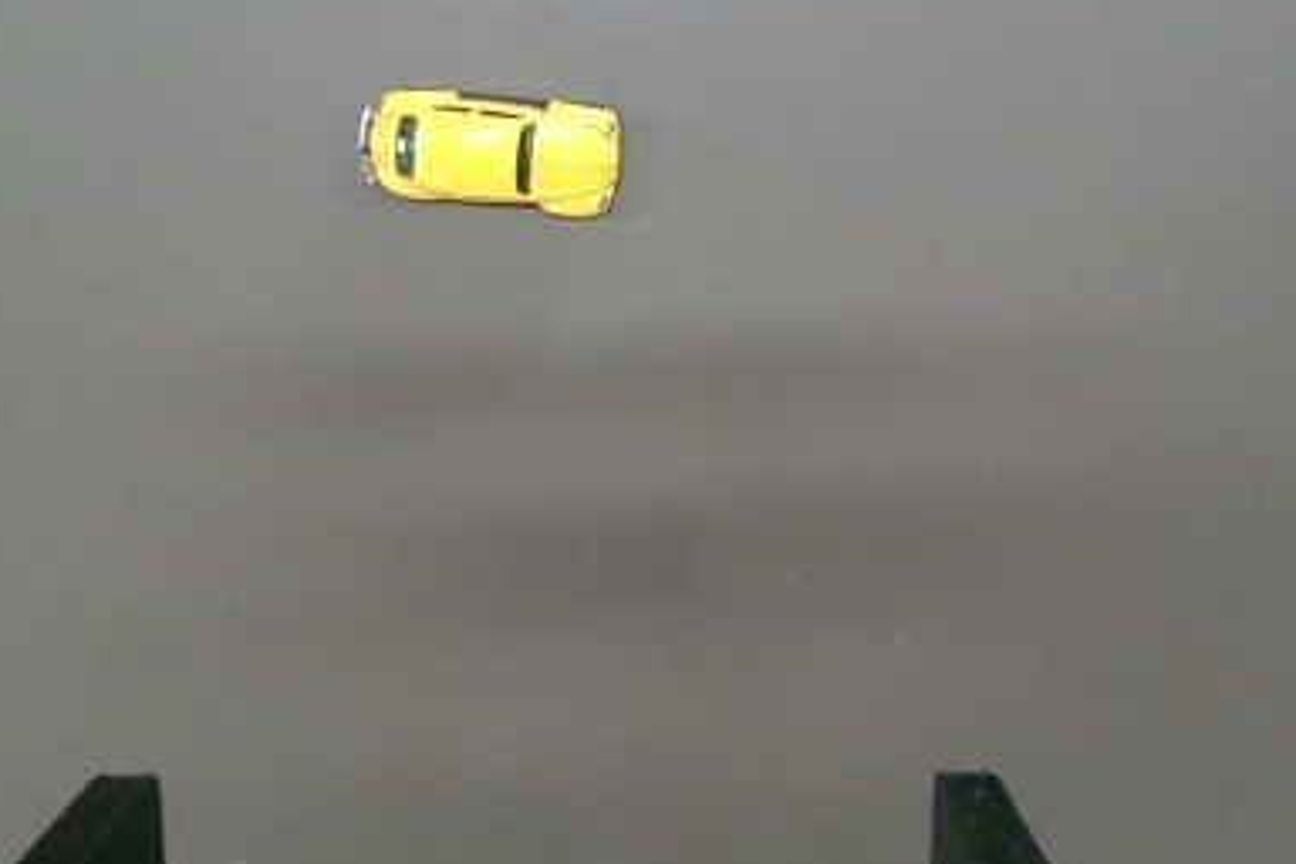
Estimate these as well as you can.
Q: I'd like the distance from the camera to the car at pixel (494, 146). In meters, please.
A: roughly 0.534 meters
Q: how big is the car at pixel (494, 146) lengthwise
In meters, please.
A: roughly 0.110 meters
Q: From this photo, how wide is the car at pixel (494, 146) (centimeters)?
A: roughly 4.3 centimeters
